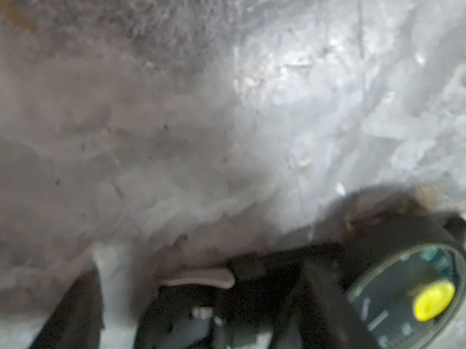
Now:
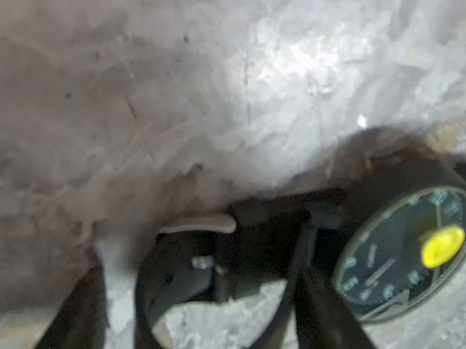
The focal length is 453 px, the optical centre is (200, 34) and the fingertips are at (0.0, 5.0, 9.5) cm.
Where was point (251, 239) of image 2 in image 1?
[246, 295]
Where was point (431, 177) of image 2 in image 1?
[420, 235]
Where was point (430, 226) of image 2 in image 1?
[421, 281]
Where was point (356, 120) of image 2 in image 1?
[335, 188]
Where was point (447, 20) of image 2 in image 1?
[418, 94]
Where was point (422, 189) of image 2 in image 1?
[412, 247]
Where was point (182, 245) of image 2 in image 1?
[183, 296]
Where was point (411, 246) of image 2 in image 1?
[403, 301]
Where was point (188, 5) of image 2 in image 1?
[167, 98]
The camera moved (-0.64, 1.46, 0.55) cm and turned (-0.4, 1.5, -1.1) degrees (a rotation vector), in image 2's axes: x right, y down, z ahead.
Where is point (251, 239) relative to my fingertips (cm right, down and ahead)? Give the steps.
Same point in image 1: (246, 295)
Lens distortion: small, but non-square pixels can throw off triangulation
Estimated depth ~ 9.3 cm
Right of the camera ~ 1.0 cm
Down from the camera ~ 3.9 cm
Offset = (right, down, depth) - fingertips = (1.0, 3.9, 9.3) - (0.0, 5.0, 9.5) = (1.0, -1.1, -0.2) cm
Between the fingers? maybe
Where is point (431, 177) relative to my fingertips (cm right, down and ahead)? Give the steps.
Same point in image 1: (420, 235)
Lens distortion: small, but non-square pixels can throw off triangulation
Estimated depth ~ 9.6 cm
Right of the camera = (x - centre x) * depth / focal length = (431 - 200) * 9.6 / 453 = 4.9 cm
Down from the camera = (y - centre y) * depth / focal length = (177 - 34) * 9.6 / 453 = 3.0 cm
Offset = (right, down, depth) - fingertips = (4.9, 3.0, 9.6) - (0.0, 5.0, 9.5) = (4.9, -2.0, 0.1) cm
Between the fingers? no
